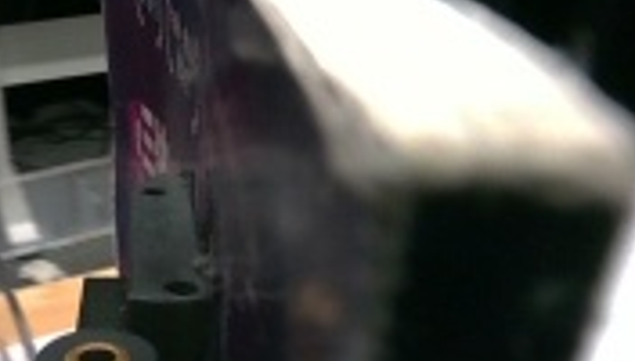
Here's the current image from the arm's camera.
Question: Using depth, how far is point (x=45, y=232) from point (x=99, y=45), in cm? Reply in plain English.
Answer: The straight-line distance between point (x=45, y=232) and point (x=99, y=45) is 162.3 cm.

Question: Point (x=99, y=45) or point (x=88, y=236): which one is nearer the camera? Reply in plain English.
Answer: In this photo, of point (x=99, y=45) and point (x=88, y=236), the one closer to the camera is point (x=88, y=236).

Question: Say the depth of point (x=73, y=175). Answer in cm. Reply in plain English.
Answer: The distance between the lens and point (x=73, y=175) is 35.4 cm.

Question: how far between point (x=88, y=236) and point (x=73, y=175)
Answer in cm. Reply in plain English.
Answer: Measured point to point, point (x=88, y=236) and point (x=73, y=175) are 3.3 cm apart.

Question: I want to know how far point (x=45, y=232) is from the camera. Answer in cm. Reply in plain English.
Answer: From the look of it, point (x=45, y=232) is 35.5 cm from the camera.

